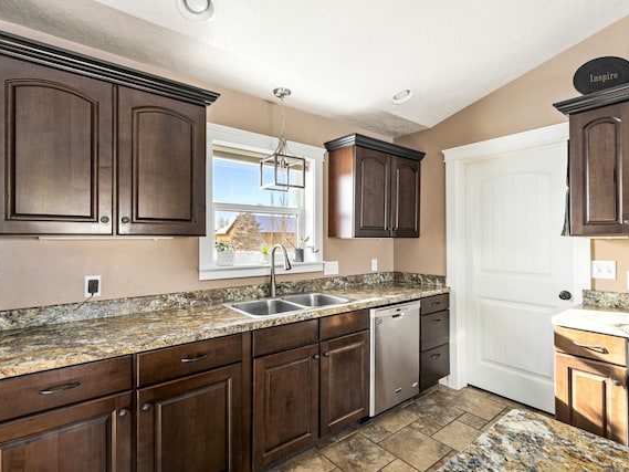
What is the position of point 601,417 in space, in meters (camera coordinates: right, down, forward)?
(1.54, 0.97, 1.89)

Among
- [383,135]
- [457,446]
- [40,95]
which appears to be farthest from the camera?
[383,135]

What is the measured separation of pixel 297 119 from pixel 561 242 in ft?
7.47

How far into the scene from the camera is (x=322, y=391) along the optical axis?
224 centimetres

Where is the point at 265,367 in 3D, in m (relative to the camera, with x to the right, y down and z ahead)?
(-0.27, 0.74, 1.97)

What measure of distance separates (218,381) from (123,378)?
17.7 inches

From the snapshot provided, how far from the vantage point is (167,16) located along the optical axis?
175 centimetres

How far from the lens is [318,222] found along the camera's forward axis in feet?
10.0

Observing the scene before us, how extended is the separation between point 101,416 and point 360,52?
241cm

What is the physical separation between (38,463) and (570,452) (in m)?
1.74

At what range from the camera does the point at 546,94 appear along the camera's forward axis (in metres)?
2.72

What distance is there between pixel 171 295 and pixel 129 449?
900 millimetres

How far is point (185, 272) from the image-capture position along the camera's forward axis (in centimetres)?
230

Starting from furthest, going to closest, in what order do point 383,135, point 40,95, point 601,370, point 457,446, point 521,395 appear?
point 383,135 > point 521,395 > point 457,446 > point 601,370 > point 40,95

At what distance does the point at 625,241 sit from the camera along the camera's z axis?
2.35 m

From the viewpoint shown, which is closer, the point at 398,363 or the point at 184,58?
the point at 184,58

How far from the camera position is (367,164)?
2949mm

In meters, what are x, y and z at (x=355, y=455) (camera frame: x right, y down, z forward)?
(0.26, 1.39, 2.23)

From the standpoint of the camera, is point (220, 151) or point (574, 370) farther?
point (220, 151)

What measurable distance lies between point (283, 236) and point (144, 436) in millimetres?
1723

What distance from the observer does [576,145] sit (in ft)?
7.32

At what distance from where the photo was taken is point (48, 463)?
1.35 m

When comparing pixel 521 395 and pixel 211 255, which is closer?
pixel 211 255
